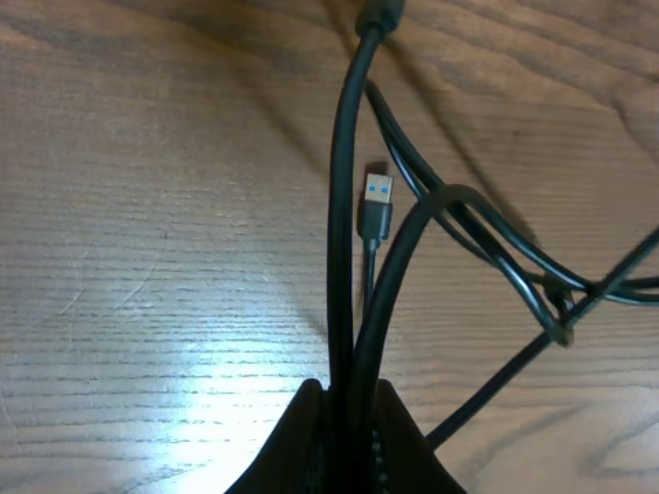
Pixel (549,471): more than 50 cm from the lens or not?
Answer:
No
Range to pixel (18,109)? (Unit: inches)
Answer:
6.8
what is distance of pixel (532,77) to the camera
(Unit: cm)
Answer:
22.2
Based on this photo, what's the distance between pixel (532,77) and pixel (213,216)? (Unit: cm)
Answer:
17.2
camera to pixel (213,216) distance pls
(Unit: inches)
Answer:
7.8
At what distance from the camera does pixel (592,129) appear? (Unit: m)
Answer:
0.238
